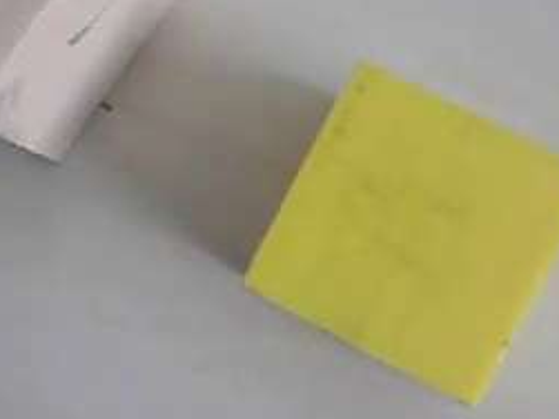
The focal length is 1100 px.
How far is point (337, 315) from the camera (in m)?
0.254
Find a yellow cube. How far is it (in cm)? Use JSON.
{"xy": [422, 226], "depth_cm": 25.2}
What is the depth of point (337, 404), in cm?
31.1
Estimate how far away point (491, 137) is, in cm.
25.1
